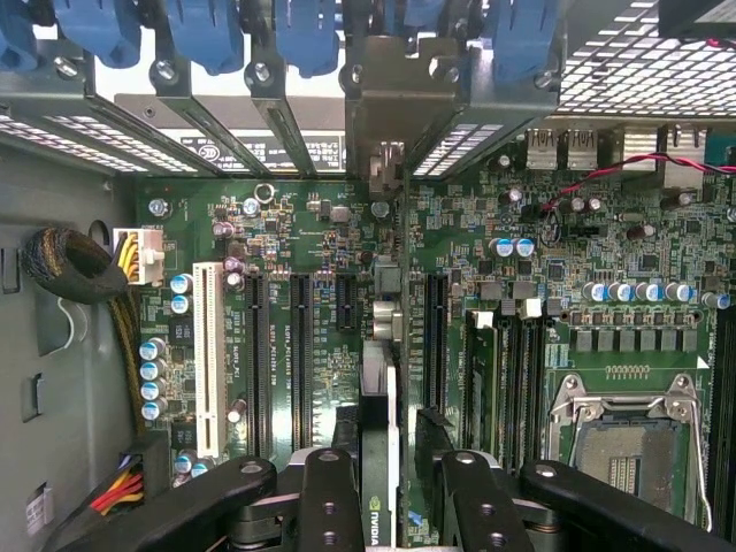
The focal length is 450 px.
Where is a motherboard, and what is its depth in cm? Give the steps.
Pixel: (553, 330)
Edges: (145, 360), (716, 346)
Size in the image = sqrt((716 - 145)^2 + (360 - 346)^2) = 571 px
Physical size: about 27.1 cm
Distance = focal length * physical size / size in the image = 450 * 27.1 / 571 = 21.4 cm
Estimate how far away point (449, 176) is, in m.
0.20
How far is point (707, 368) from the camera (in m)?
0.22
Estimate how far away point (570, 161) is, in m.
0.19
